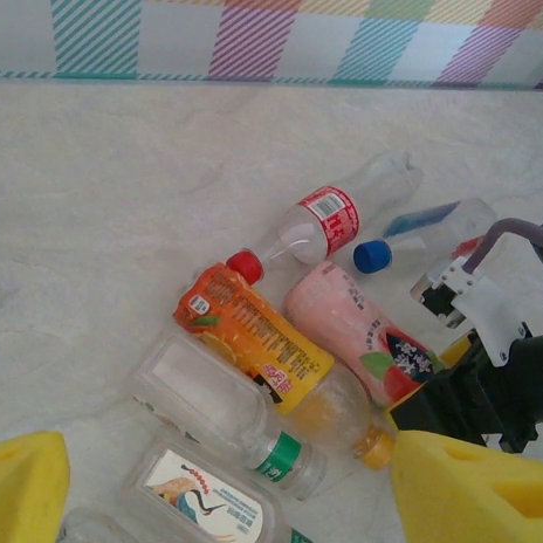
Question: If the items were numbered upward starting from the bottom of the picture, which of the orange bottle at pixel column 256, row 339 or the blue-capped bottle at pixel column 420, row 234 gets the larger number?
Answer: the blue-capped bottle

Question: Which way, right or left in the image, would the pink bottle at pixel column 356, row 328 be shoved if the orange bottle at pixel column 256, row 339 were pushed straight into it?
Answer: right

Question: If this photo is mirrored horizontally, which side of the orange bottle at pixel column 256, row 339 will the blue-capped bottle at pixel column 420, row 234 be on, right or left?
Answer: left

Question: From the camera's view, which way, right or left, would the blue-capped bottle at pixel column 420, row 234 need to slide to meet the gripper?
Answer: left

